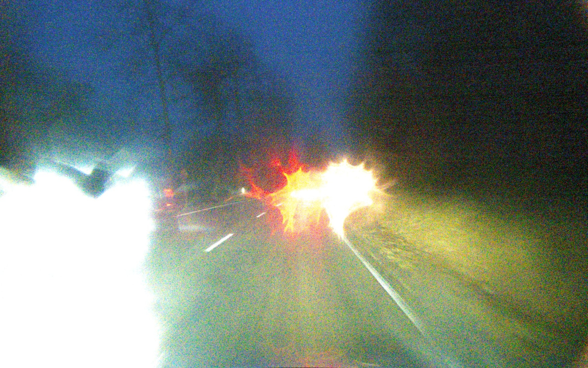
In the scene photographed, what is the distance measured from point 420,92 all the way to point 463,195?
12876mm

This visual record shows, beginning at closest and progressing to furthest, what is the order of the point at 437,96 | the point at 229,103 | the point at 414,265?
the point at 414,265
the point at 437,96
the point at 229,103

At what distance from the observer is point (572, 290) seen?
5761 mm

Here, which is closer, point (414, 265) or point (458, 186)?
point (414, 265)

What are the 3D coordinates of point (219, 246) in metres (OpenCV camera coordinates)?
(-1.88, 1.48, 11.76)

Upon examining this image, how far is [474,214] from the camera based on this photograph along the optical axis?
11.4 metres

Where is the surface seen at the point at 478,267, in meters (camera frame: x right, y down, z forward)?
(2.94, 1.34, 8.08)

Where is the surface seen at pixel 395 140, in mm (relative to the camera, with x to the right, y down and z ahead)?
(6751, -2686, 34569)

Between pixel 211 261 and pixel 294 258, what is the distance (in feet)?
5.64

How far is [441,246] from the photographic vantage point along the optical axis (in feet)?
34.3

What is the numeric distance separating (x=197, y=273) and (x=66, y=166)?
343cm

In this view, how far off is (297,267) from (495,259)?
3.37m

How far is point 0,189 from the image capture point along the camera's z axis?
678 inches

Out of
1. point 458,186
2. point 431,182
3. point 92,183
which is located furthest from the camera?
point 431,182

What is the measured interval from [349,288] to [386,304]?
0.71 m

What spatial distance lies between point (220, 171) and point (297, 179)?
89.5 feet

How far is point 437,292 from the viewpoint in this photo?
21.1 ft

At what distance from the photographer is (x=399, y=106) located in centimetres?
2735

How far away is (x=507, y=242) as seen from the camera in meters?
8.37

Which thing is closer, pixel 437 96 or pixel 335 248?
pixel 335 248

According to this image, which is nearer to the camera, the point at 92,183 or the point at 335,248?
the point at 92,183

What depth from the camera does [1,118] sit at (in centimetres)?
1721

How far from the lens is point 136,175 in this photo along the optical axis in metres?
11.5
